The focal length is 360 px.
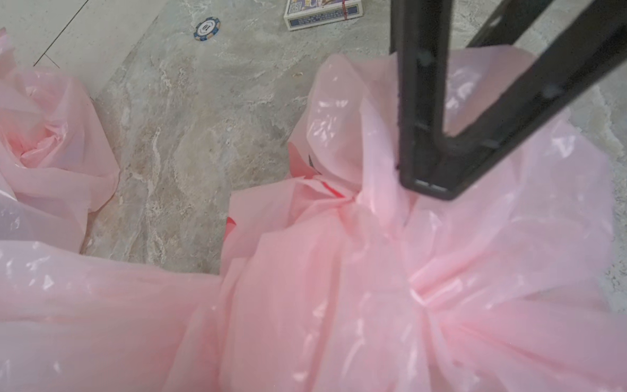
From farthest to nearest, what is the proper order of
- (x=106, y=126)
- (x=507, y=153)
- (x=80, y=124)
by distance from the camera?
(x=106, y=126) → (x=80, y=124) → (x=507, y=153)

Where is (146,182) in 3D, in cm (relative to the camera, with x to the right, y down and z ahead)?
(-18.4, -1.3, 37.3)

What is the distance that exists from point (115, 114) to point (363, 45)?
12.57 inches

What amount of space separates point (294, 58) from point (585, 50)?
1.152 feet

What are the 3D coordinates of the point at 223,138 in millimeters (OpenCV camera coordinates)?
(-96, -56, 369)

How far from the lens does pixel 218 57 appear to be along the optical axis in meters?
0.435

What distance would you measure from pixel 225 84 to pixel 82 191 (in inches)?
7.33

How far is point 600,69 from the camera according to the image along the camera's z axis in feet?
0.239

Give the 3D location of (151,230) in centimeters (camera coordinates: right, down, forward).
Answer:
(-16.2, 3.3, 33.9)

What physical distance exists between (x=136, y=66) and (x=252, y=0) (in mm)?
181

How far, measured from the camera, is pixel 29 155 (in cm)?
30.1

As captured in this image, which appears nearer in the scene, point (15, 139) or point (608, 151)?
point (608, 151)

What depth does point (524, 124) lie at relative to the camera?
8.4cm

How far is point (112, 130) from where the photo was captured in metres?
0.433

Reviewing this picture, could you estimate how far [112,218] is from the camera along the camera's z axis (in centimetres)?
36.3

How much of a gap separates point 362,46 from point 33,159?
0.330m

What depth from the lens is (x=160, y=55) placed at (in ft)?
1.557

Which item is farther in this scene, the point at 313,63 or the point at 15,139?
the point at 313,63

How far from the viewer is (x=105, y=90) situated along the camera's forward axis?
477mm

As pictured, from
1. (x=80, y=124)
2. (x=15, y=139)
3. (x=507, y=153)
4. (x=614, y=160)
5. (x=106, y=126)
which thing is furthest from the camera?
(x=106, y=126)

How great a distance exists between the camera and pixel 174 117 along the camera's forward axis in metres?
0.408

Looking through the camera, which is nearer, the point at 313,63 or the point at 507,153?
the point at 507,153

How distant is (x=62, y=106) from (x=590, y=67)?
0.383 metres
